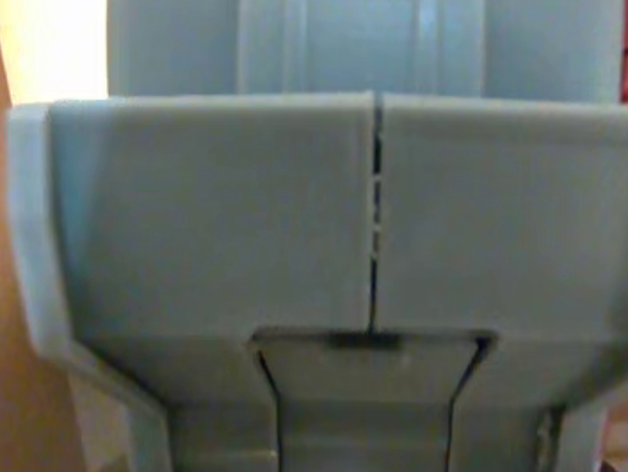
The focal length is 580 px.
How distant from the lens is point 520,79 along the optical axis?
0.197 ft

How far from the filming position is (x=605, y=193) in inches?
1.79

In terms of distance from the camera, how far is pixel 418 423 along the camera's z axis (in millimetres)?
60

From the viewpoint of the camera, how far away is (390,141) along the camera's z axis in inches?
1.81

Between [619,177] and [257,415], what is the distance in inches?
1.66

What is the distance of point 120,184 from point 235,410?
27 millimetres

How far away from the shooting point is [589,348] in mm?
50

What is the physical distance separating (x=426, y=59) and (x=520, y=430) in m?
0.040

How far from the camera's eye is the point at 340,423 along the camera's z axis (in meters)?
0.062

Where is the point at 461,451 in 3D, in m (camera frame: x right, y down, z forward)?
(0.016, 0.023, 0.061)

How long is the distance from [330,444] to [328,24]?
0.147 feet

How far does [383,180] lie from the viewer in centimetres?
4.7

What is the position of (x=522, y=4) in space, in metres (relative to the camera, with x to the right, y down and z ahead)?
(0.022, -0.025, 0.059)

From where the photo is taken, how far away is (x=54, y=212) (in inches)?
1.96

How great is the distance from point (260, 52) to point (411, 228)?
2.7cm

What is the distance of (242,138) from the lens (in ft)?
0.154

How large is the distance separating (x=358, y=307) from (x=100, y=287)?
0.074ft

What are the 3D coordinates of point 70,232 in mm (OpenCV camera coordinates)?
(-20, 0, 51)
